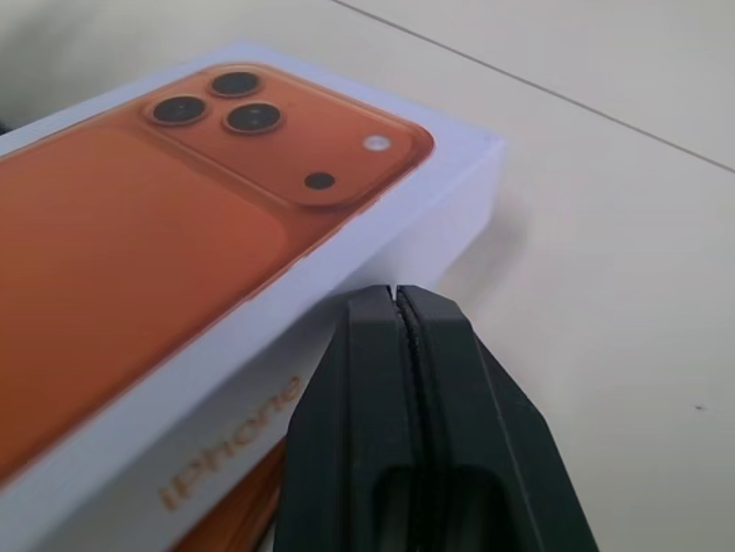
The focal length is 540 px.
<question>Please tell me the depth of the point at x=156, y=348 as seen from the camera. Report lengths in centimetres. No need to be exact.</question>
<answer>8</answer>
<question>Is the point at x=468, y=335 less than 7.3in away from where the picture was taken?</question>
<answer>Yes.</answer>
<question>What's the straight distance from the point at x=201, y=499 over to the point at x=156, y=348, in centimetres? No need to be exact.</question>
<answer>3</answer>
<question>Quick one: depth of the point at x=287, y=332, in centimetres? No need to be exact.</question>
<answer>9</answer>
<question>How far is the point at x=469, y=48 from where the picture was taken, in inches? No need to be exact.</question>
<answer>10</answer>
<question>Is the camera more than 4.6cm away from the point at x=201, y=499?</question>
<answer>Yes.</answer>
